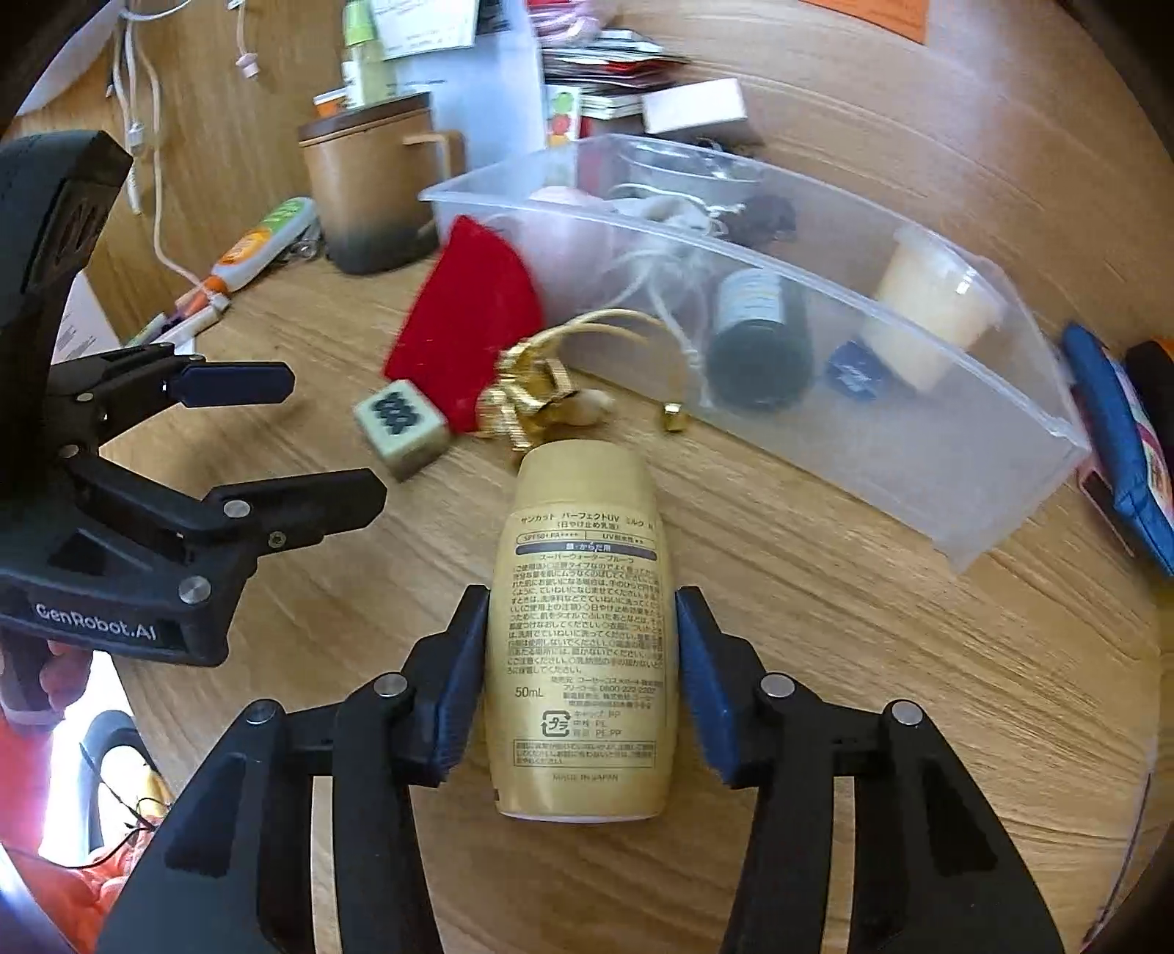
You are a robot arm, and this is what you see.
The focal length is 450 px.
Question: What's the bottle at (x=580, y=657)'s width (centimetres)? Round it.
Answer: 4

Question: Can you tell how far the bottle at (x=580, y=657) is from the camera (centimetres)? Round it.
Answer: 9

